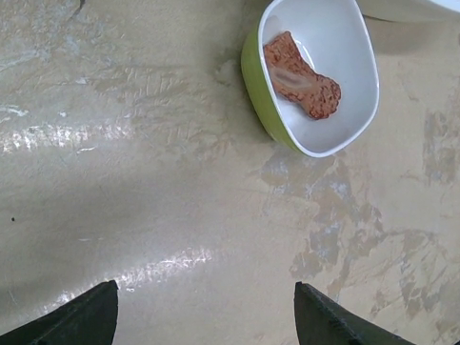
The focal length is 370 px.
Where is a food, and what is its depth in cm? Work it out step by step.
Pixel: (296, 81)
Endpoints: (267, 44), (331, 114)
Size in the image = √((331 - 267)² + (114 - 44)²) = 95 px
Real size ≈ 7.0 cm
Depth = focal length · real size / size in the image = 370 · 7.0 / 95 = 27.3 cm
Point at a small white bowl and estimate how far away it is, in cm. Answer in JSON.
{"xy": [328, 29], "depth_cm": 26.1}
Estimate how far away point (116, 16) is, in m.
0.21
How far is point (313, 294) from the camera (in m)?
0.12
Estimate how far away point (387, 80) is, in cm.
35.0
